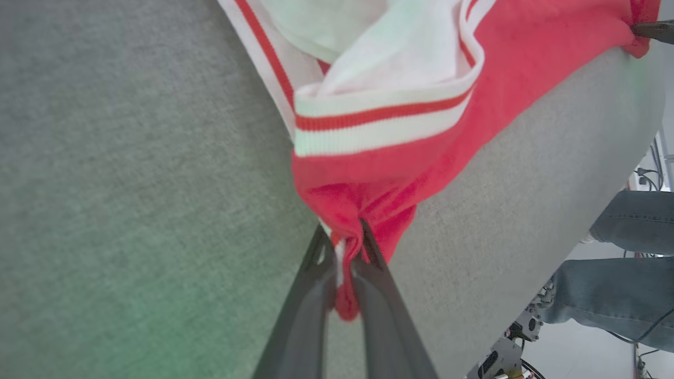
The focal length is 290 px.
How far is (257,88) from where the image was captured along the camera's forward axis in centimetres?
12.1

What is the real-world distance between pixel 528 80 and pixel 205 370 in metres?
0.245

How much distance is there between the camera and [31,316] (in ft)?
0.309

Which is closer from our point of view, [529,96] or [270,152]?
[270,152]

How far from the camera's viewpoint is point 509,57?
0.180 m

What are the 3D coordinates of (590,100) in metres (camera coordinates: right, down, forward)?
(0.226, -0.079, 0.237)

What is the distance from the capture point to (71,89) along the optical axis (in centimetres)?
9.9

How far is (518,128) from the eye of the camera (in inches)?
7.49

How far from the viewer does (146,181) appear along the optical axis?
0.107 metres

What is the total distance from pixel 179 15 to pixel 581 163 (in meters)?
0.302

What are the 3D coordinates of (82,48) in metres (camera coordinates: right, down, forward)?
(-0.091, -0.051, 0.100)

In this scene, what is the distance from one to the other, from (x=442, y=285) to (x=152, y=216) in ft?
0.491

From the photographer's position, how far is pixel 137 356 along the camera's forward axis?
10.6 centimetres

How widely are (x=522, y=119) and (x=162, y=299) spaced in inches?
9.04

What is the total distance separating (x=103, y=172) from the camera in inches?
4.02

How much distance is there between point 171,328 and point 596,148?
0.338 metres

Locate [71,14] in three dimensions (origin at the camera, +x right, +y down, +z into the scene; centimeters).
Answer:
(-9.6, -6.3, 9.9)

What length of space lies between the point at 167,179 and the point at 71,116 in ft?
0.123

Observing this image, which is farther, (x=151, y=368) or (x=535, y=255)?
(x=535, y=255)

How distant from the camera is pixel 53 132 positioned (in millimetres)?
97

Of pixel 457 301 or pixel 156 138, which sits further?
pixel 457 301
